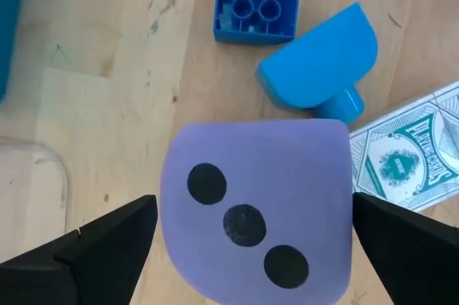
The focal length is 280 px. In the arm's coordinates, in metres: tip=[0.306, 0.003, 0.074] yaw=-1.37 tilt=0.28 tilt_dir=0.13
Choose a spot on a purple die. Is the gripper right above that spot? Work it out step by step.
Purple die: pixel (258, 207)
Going straight down, the gripper lands at: (251, 202)
Offset right in the image ≈ 0.002 m
Offset up in the image ≈ 0.000 m
Image right, in the arm's axes = (cos(yaw), sin(yaw)) = (cos(-1.37), sin(-1.37)) = (0.199, -0.980)
Image up, in the arm's axes = (-sin(yaw), cos(yaw)) = (0.980, 0.199)
Move = offset right × image right + offset up × image up = 0.002 × (0.199, -0.980) + 0.000 × (0.980, 0.199) = (0.000, -0.002) m
Target = tip + move = (0.306, 0.003) + (0.000, -0.002) = (0.306, 0.001) m
Distance to move = √(0.000² + (-0.002)²) = 0.002 m
Lined up (within 0.02 m)? 0.002 < 0.02, so yes
